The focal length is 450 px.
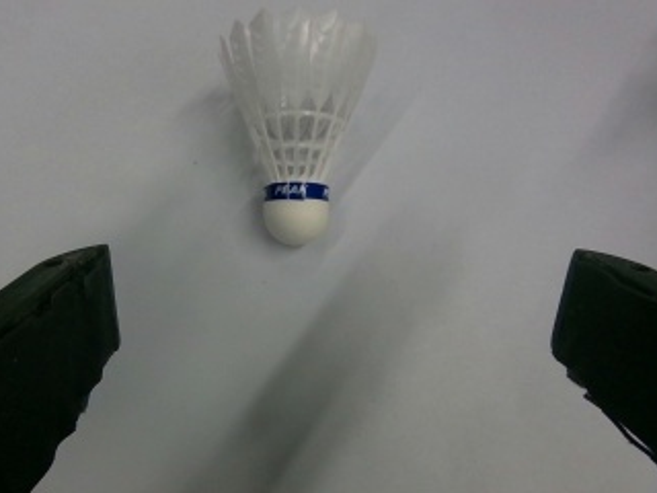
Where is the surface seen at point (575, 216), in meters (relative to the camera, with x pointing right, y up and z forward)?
(0.110, 0.013, 0.207)

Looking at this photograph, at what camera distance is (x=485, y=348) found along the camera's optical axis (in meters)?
0.183

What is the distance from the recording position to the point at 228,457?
15.7 cm

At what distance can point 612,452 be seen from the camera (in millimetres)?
177

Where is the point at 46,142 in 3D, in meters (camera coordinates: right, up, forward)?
(-0.124, 0.046, 0.185)

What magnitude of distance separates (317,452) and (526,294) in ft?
0.350

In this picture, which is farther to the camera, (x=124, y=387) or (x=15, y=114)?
(x=15, y=114)

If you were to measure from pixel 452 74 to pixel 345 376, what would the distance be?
0.505 ft

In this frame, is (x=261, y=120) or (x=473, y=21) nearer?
(x=261, y=120)

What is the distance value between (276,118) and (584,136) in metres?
0.153

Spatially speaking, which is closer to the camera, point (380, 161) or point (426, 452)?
point (426, 452)

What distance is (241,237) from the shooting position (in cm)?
18.3

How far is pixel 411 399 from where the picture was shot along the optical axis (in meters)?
0.172

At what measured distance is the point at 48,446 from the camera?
0.218 feet

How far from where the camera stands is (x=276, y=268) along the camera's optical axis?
181 mm

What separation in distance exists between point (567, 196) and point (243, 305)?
15.3 cm

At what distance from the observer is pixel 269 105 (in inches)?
6.30

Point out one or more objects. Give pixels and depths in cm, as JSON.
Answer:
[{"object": "shuttlecock", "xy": [300, 116], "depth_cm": 16.0}]
